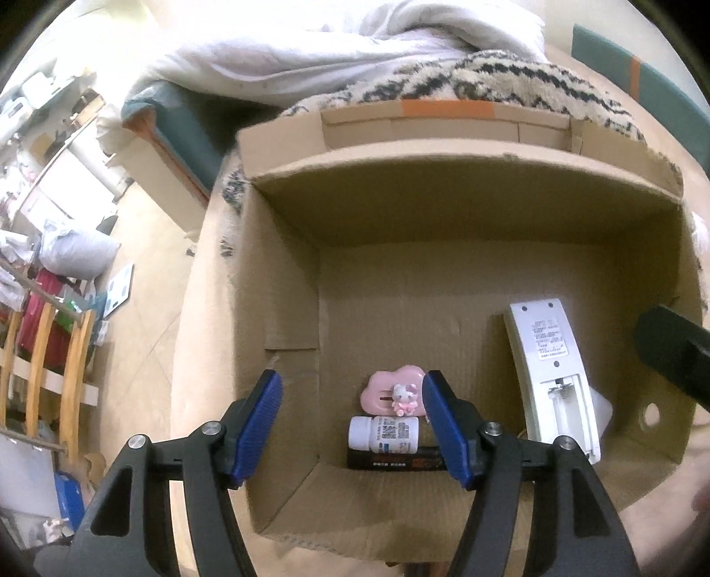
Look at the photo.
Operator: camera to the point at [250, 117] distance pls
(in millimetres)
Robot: ~457 millimetres
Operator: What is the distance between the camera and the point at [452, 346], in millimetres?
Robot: ~188 millimetres
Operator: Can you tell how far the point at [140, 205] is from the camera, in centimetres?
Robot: ~145.0 centimetres
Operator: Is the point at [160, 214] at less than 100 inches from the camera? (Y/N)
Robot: Y
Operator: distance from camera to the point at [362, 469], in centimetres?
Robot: ~17.9 centimetres
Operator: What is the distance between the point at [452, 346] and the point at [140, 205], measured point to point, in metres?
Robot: ~2.174 metres
